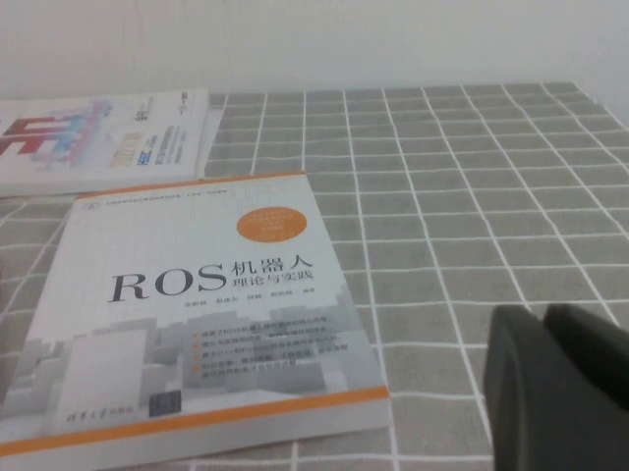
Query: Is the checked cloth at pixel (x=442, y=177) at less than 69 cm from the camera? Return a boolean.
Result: true
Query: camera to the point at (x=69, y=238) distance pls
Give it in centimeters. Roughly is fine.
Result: 41 cm
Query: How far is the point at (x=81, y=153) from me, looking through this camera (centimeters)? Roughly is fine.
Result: 56 cm
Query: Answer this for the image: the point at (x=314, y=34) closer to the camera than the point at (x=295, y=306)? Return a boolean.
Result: false
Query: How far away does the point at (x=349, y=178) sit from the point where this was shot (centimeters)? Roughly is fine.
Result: 53 cm
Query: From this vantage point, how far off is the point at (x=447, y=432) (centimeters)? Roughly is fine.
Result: 29 cm
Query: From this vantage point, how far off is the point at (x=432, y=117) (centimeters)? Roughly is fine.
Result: 65 cm
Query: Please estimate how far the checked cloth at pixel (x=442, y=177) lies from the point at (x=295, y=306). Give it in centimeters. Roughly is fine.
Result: 24 cm
